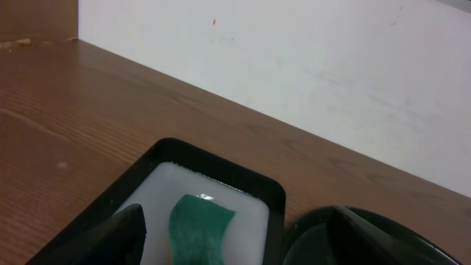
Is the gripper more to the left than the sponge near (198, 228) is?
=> Nope.
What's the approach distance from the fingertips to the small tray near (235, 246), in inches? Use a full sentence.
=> To be level with the small tray near (235, 246), the gripper must still advance 4.5 in.
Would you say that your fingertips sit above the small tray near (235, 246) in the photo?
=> Yep.
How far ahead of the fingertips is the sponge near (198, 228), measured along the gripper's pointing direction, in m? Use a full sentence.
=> The forward offset of the sponge near (198, 228) from the gripper's fingertips along the approach axis is 0.106 m.
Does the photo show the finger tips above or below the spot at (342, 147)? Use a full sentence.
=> The finger tips appear below the spot at (342, 147) in the photo.
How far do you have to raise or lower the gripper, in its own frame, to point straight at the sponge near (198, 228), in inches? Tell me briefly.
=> It's 4.9 in down in the gripper's frame.
